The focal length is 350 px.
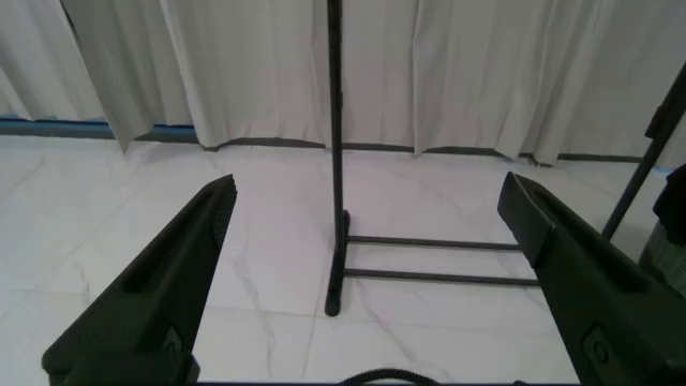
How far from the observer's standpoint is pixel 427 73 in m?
1.43

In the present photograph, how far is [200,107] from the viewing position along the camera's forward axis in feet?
4.93

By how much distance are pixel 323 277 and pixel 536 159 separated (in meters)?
1.11

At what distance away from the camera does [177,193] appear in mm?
1358

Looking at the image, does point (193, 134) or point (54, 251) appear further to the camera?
point (193, 134)

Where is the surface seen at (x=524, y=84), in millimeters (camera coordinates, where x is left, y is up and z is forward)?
(-748, 452, 1406)

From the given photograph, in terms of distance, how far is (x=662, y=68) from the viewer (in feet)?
4.34

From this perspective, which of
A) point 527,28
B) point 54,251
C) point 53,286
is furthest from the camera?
point 527,28

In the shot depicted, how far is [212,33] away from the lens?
1411mm

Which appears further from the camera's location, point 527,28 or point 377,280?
point 527,28

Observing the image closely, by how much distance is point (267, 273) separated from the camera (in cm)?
102.3

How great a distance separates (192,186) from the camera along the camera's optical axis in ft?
4.55

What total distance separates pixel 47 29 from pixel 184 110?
0.64 m

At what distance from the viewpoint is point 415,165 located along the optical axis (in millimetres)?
1518

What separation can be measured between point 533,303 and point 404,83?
977 mm

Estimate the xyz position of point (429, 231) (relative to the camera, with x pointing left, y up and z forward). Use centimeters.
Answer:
(-29.9, -12.2, 117.8)

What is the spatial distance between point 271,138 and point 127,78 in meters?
0.67

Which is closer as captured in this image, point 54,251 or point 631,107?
point 54,251

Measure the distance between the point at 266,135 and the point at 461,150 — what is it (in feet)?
2.99

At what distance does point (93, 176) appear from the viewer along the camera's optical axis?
4.780ft

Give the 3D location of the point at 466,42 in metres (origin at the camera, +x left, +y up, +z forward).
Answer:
(-0.503, 0.610, 1.379)

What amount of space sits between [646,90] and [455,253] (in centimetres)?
109.2

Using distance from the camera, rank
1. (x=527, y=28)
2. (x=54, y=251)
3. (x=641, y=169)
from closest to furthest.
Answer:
(x=641, y=169) → (x=54, y=251) → (x=527, y=28)
